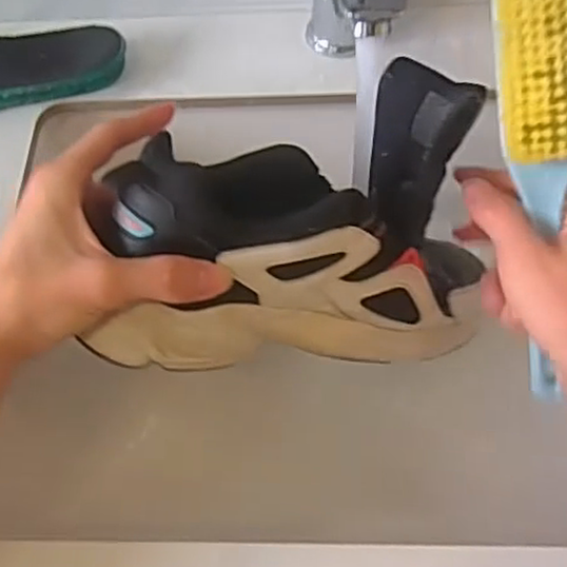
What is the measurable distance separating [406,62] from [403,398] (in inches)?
8.99

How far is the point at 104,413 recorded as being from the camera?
0.451m

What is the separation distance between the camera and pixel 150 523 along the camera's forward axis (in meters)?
0.461

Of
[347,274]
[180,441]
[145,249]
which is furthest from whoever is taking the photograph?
[180,441]

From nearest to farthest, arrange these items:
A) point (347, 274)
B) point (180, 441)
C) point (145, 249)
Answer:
point (145, 249) < point (347, 274) < point (180, 441)

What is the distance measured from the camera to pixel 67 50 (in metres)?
0.500

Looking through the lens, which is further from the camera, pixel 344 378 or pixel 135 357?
pixel 344 378

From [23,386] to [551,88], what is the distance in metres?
0.323

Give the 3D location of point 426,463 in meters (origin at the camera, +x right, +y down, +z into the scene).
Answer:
(0.095, 0.122, 0.513)

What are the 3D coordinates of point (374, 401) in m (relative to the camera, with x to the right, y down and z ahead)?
(0.062, 0.081, 0.520)

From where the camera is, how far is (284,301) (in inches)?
15.72

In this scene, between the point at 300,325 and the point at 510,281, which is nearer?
the point at 510,281

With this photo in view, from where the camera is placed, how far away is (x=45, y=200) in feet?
1.139

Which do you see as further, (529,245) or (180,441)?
(180,441)

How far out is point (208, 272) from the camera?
358mm

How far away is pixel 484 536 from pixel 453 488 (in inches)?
1.34

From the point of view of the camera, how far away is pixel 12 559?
33.5 cm

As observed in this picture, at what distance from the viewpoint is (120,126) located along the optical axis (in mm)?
389

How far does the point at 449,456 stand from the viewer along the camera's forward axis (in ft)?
1.677

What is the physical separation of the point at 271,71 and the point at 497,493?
33.2cm

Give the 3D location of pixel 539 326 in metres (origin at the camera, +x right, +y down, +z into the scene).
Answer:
(0.123, 0.020, 0.367)

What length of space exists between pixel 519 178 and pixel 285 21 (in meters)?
0.251

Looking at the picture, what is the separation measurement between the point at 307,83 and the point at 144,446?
0.277 metres
